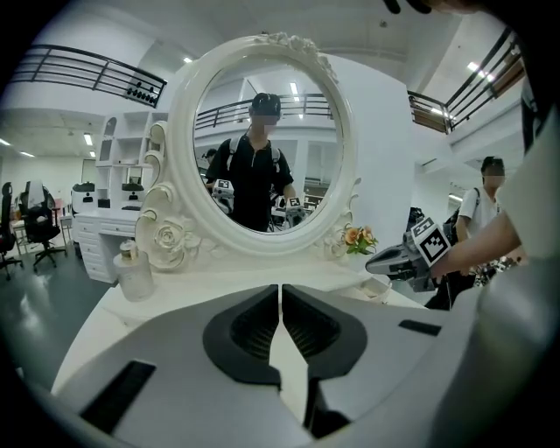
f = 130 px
Of point (305, 113) and point (177, 143), which lies nearer to the camera? Answer: Point (177, 143).
Give me the range from the camera to point (289, 135). Answer: Approximately 246 centimeters.
Give me the depth of point (338, 210). Answer: Approximately 41 centimeters.
What's farther from the viewpoint: point (241, 298) or point (362, 205)? Answer: Point (362, 205).
